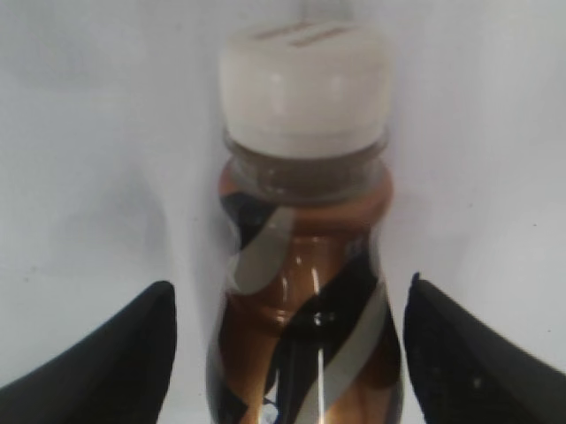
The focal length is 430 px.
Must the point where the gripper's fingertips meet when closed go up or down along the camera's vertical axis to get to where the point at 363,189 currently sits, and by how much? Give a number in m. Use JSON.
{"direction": "up", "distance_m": 0.033}

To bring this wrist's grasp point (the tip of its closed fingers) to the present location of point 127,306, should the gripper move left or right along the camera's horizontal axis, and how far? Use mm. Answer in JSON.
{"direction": "left", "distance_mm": 39}

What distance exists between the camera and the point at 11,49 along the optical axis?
0.308 feet

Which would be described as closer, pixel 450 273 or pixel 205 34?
pixel 205 34

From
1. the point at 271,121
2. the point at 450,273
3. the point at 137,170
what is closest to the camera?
the point at 271,121

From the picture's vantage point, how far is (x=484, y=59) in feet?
0.368

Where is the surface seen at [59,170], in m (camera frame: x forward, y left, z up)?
(0.111, 0.057, 0.007)

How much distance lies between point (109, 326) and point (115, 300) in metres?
0.050

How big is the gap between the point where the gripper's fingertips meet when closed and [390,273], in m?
0.047

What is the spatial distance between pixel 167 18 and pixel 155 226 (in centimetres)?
5.8

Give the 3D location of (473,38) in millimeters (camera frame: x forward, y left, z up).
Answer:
(109, -47, 39)

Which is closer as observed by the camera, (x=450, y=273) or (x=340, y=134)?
(x=340, y=134)

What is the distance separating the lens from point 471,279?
0.161 meters

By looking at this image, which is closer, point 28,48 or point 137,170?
point 28,48

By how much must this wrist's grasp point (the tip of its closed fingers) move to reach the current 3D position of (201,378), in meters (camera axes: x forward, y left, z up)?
(0.050, 0.034, -0.039)

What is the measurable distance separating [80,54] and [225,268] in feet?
0.240

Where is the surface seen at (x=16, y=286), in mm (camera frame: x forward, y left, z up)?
(131, 79, -27)

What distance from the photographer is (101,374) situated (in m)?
0.076

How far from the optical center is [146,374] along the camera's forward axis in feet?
0.318

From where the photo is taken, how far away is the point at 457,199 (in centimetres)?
13.8

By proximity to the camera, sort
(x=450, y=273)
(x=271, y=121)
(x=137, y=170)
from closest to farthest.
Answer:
(x=271, y=121)
(x=137, y=170)
(x=450, y=273)

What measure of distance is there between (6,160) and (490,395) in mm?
117

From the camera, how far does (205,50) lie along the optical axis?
10.0cm

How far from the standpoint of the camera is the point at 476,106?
119mm

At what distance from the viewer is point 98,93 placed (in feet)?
0.334

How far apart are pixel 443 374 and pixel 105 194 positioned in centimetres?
9.4

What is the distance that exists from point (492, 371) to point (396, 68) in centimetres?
7.1
